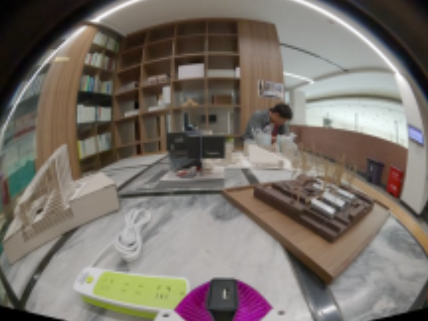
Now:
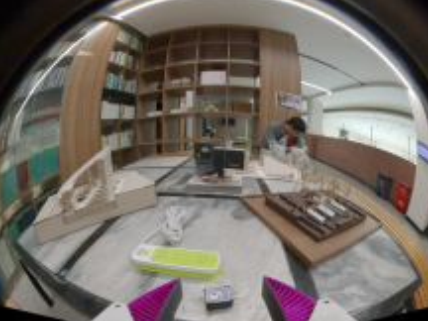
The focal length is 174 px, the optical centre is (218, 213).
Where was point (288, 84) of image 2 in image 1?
[269, 73]
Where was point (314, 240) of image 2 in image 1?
[326, 241]
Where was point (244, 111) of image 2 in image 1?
[225, 103]
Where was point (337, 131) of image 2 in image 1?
[321, 121]
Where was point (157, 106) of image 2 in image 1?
[135, 105]
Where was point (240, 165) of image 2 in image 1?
[221, 153]
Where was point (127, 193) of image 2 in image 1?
[82, 197]
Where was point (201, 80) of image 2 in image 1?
[178, 74]
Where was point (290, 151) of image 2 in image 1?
[276, 140]
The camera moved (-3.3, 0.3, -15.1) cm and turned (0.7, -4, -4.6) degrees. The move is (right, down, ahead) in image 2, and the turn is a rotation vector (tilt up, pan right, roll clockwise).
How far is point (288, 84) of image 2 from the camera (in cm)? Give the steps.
Match in image 1: (269, 73)
Lens distortion: too large to triangulate
Depth by eye ≈ 207.5 cm
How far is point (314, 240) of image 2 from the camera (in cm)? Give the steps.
Match in image 1: (326, 241)
Lens distortion: too large to triangulate
Depth by eye ≈ 45.5 cm
